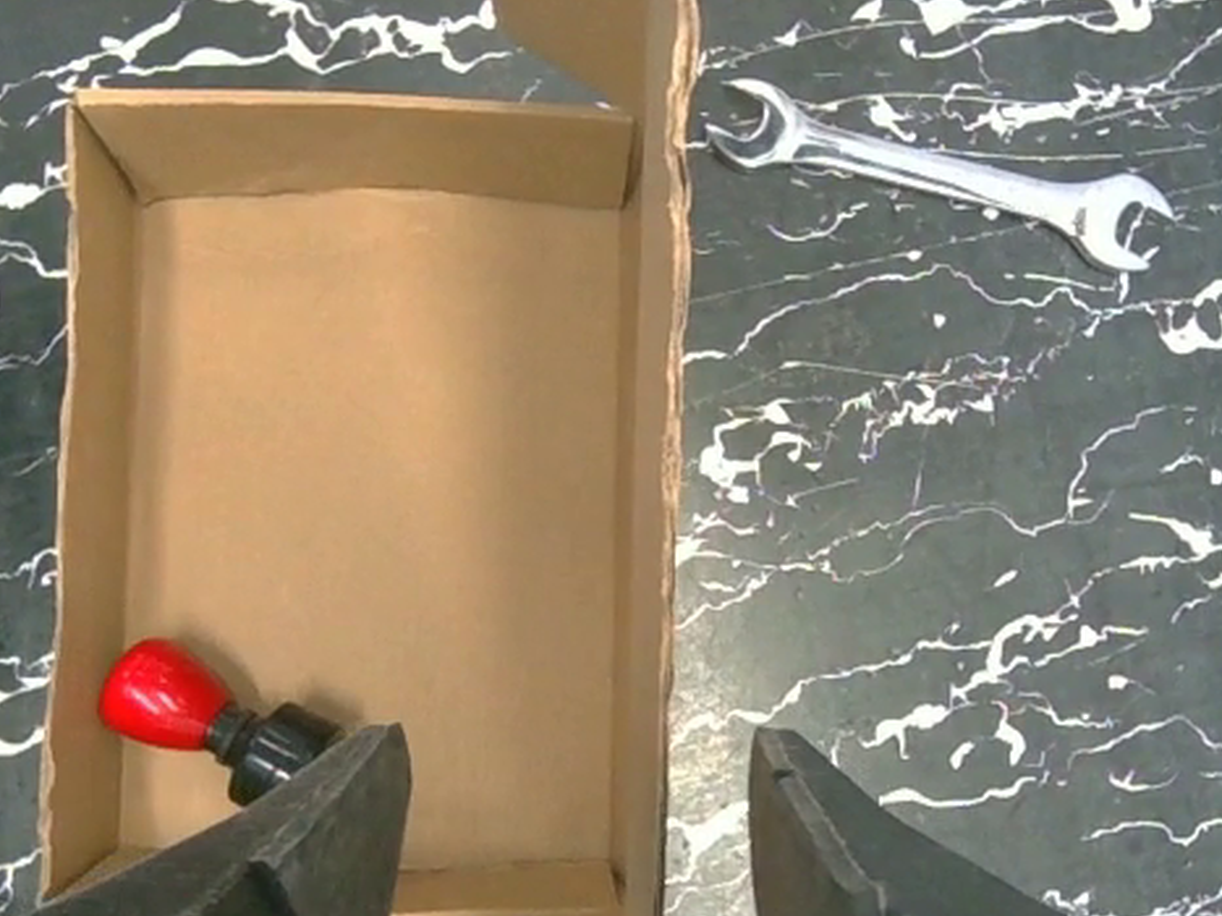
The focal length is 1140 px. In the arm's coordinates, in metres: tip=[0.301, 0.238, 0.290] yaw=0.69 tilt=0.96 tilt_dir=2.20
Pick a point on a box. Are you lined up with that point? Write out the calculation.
Box: at (370, 461)
Where the gripper would land if lowered straight down: (540, 725)
Error right in the image ~ -0.063 m
Error up in the image ~ 0.097 m
Image right, in the arm's axes = (cos(yaw), sin(yaw)) = (cos(0.69), sin(0.69)) = (0.771, 0.637)
Image up, in the arm's axes = (-sin(yaw), cos(yaw)) = (-0.637, 0.771)
Move = error right * image right + error up * image up = -0.063 * (0.771, 0.637) + 0.097 * (-0.637, 0.771) = (-0.110, 0.035) m
Goal = tip + move = (0.301, 0.238) + (-0.110, 0.035) = (0.191, 0.273) m
Distance to move = sqrt((-0.110)**2 + 0.035**2) = 0.115 m
Lined up (within 0.02 m)? 0.115 >= 0.02, so no
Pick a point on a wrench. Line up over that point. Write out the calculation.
Wrench: at (1079, 205)
Where the gripper would land if lowered straight down: (540, 725)
Error right in the image ~ 0.208 m
Error up in the image ~ 0.199 m
Image right, in the arm's axes = (cos(yaw), sin(yaw)) = (cos(0.69), sin(0.69)) = (0.771, 0.637)
Image up, in the arm's axes = (-sin(yaw), cos(yaw)) = (-0.637, 0.771)
Move = error right * image right + error up * image up = 0.208 * (0.771, 0.637) + 0.199 * (-0.637, 0.771) = (0.034, 0.286) m
Goal = tip + move = (0.301, 0.238) + (0.034, 0.286) = (0.335, 0.524) m
Distance to move = sqrt(0.034**2 + 0.286**2) = 0.288 m
Already lined up (within 0.02 m)? 0.288 >= 0.02, so no
